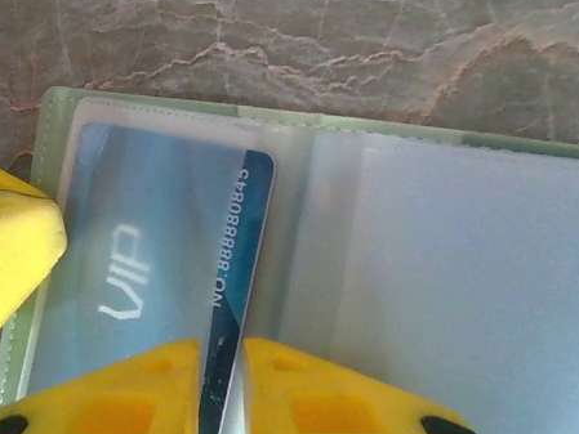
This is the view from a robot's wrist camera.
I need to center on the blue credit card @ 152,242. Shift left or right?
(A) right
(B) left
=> (B) left
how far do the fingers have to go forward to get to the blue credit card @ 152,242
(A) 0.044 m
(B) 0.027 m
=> (B) 0.027 m
